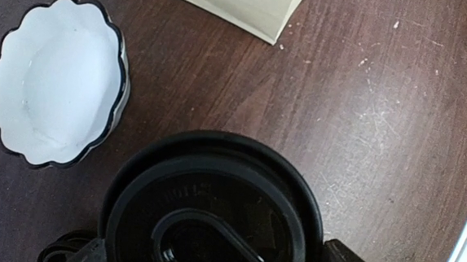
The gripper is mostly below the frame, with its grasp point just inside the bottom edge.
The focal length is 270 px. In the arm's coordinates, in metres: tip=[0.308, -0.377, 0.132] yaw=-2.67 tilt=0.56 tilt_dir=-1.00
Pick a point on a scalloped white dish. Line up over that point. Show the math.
Scalloped white dish: at (55, 96)
Going straight down, the gripper lands at: (216, 258)
Offset right in the image ≈ -0.150 m
Offset up in the image ≈ 0.086 m
Image right, in the arm's axes = (cos(yaw), sin(yaw)) = (cos(-2.67), sin(-2.67)) = (-0.891, -0.454)
Image up, in the arm's axes = (-sin(yaw), cos(yaw)) = (0.454, -0.891)
Move = offset right * image right + offset up * image up = -0.150 * (-0.891, -0.454) + 0.086 * (0.454, -0.891) = (0.173, -0.009) m
Target = tip + move = (0.308, -0.377) + (0.173, -0.009) = (0.481, -0.386) m
Distance to move = sqrt(0.173^2 + (-0.009)^2) = 0.173 m
Lined up before moving (within 0.02 m)? 0.173 >= 0.02, so no
